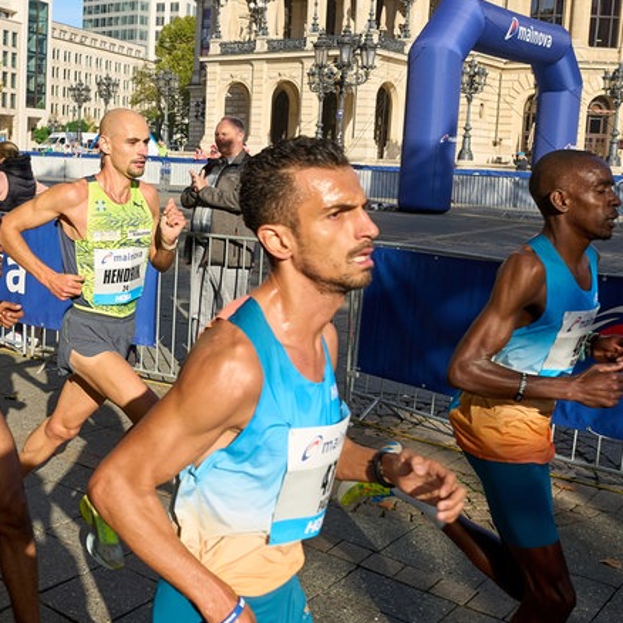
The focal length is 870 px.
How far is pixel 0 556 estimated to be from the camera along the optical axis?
3.04 meters

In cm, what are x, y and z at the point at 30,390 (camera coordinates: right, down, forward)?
(-229, 64, 692)

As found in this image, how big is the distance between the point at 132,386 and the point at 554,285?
2202mm

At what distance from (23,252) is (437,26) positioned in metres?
18.9

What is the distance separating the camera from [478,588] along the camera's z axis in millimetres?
4288

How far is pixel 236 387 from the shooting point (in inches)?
70.4

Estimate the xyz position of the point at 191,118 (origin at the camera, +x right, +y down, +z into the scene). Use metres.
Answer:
(-9.65, -15.46, 68.06)

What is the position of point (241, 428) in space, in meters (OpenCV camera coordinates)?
(-0.15, 0.25, 1.87)

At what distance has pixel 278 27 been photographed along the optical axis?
61.2 meters

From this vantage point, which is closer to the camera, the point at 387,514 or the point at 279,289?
the point at 279,289

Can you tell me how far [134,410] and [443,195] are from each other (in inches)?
863

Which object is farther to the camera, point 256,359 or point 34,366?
point 34,366

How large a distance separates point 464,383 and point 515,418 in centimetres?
23

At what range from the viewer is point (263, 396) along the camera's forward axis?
1876mm

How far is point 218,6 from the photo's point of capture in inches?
2413

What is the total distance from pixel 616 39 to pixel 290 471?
58349 millimetres

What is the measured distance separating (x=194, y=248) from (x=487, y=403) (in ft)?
15.5

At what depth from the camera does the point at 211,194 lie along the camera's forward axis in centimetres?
705

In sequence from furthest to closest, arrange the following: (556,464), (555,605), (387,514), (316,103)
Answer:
(316,103) > (556,464) > (387,514) > (555,605)

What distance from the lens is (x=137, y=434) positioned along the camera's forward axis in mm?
1802

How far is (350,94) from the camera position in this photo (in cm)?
5155

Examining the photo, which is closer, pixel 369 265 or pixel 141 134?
pixel 369 265

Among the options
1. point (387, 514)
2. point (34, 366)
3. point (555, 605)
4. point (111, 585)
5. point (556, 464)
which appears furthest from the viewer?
point (34, 366)
